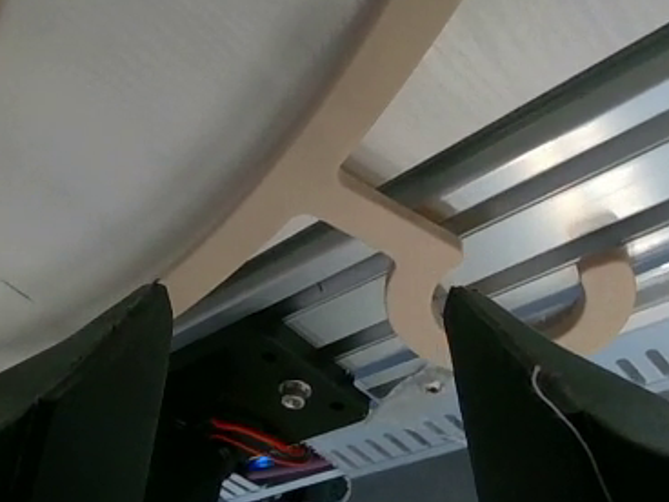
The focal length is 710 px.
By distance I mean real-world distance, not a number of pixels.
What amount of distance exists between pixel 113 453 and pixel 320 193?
0.385ft

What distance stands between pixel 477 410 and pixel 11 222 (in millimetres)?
195

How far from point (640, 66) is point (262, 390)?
0.636ft

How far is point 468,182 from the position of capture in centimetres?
21.4

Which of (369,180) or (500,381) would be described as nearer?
(500,381)

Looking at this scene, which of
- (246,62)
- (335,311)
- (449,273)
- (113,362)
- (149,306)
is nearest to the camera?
(113,362)

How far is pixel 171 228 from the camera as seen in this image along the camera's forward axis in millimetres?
245

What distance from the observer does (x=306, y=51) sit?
0.188 meters

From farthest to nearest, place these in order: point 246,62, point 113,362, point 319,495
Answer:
point 319,495, point 246,62, point 113,362

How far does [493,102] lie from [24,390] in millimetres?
144

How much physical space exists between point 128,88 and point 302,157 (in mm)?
56

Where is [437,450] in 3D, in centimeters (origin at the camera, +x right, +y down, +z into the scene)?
(4.6, 9.0, 32.6)

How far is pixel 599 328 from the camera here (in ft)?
0.798

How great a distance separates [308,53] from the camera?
0.619ft

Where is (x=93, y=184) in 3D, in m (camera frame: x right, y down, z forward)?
(-0.081, -0.022, 0.236)

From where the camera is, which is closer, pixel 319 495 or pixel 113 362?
pixel 113 362

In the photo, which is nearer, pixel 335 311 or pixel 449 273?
pixel 449 273

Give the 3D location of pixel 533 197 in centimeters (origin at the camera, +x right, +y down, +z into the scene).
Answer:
(6.0, -1.6, 21.6)

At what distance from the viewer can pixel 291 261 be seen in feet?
0.819

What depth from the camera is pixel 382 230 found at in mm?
221

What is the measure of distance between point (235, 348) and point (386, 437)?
0.289ft

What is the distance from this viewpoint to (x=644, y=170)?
20.2 cm

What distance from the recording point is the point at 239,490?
0.383 metres
